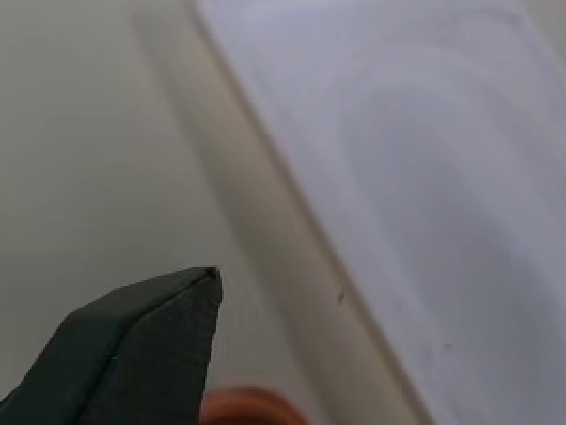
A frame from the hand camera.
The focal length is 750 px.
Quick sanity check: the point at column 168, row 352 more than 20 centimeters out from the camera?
No
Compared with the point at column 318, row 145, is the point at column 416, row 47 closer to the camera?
No
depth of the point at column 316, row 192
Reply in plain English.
The camera is separated from the point at column 316, row 192 by 16.7 centimeters.
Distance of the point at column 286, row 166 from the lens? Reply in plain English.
From the lens, the point at column 286, row 166 is about 16.9 centimeters away.
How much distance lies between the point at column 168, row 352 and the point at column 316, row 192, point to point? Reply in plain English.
Measured in 3D, the distance from the point at column 168, row 352 to the point at column 316, row 192 is 8.6 centimeters.
